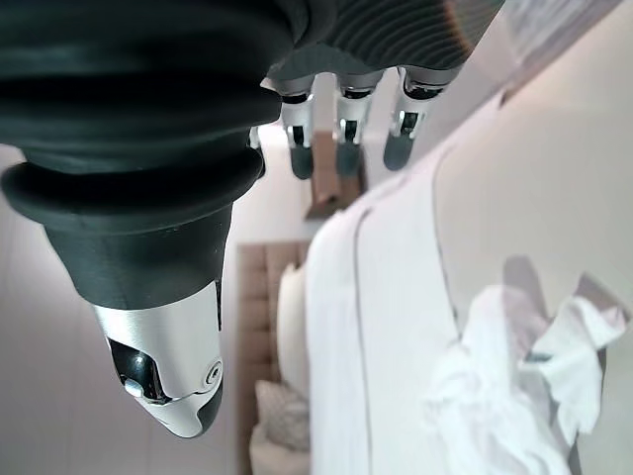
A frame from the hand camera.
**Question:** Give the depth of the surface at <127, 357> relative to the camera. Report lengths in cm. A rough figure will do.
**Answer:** It's about 6 cm away.

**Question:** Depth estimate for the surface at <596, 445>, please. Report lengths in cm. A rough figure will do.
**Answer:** Somewhere near 25 cm.

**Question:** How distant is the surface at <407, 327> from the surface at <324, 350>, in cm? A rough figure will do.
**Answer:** I'd say 44 cm.

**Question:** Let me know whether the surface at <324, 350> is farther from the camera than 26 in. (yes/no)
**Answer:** Yes.

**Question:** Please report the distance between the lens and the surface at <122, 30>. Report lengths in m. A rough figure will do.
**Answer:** Somewhere near 0.04 m.

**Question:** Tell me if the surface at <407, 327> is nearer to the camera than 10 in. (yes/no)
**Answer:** No.

